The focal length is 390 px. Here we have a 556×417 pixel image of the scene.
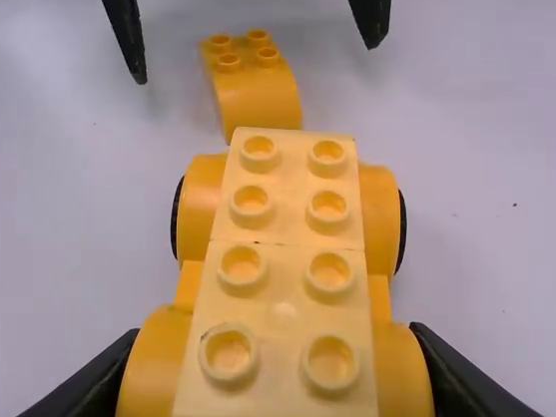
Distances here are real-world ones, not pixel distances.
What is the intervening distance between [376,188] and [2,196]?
0.421 ft

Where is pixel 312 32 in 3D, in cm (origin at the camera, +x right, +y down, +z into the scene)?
(1.9, -9.4, 20.8)

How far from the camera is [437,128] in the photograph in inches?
6.25

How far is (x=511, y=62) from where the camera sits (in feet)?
0.623

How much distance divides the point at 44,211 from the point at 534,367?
0.504 ft

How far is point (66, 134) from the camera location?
0.157 meters

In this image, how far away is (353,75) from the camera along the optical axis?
18.3 cm

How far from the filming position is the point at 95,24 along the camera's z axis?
216 millimetres

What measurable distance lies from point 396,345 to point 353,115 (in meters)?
0.113

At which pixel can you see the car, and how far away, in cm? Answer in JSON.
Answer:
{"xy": [288, 291], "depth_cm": 7.1}

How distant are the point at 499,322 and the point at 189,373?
8.8 centimetres

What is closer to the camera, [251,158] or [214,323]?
[214,323]

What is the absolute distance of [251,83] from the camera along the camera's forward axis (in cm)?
15.1

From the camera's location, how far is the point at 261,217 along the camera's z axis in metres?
0.079

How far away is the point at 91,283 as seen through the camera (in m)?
0.115

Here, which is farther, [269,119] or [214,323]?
[269,119]

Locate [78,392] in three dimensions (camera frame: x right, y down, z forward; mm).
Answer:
(-33, 30, 64)

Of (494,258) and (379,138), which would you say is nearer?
(494,258)
